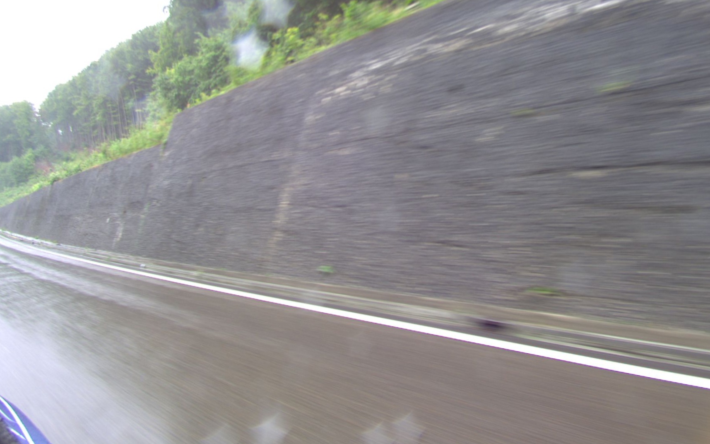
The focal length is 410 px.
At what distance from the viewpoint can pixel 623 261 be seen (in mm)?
5758

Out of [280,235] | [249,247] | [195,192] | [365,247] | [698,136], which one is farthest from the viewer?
[195,192]

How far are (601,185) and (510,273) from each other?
1.82m

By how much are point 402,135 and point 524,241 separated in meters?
3.54

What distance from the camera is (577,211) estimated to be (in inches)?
245

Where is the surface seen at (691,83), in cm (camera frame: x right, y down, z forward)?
(457, -184, 569)

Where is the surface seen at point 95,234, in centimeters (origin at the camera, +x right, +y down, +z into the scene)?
(-1385, 64, 2175)

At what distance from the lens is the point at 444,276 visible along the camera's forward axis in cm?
742

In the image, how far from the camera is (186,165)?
52.1ft

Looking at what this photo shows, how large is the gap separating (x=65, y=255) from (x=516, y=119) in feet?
70.2

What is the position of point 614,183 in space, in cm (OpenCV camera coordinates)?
(375, -54, 604)

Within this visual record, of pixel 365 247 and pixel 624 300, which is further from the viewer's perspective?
pixel 365 247

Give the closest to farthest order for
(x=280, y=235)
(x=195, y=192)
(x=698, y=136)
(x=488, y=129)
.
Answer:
(x=698, y=136)
(x=488, y=129)
(x=280, y=235)
(x=195, y=192)

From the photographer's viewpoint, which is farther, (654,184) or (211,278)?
(211,278)

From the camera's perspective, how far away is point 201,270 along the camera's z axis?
12705mm

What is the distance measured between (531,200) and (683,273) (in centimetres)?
216

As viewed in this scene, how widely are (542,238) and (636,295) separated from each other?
1399 millimetres

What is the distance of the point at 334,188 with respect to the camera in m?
9.74

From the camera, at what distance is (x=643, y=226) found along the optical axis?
571 cm

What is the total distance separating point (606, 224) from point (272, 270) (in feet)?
24.1

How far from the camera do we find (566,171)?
21.2 ft

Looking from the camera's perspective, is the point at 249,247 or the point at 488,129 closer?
the point at 488,129

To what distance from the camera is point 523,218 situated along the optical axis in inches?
266
